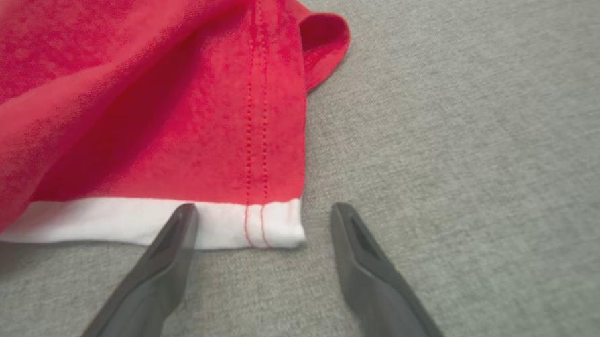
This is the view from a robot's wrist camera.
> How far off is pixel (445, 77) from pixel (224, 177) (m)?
about 0.089 meters
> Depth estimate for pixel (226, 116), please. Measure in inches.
about 4.3 inches
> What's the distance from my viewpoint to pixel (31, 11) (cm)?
about 10.0 centimeters
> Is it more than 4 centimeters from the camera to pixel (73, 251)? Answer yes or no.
yes
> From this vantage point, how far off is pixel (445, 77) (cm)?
about 12.9 centimeters
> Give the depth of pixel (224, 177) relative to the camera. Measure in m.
about 0.105 meters
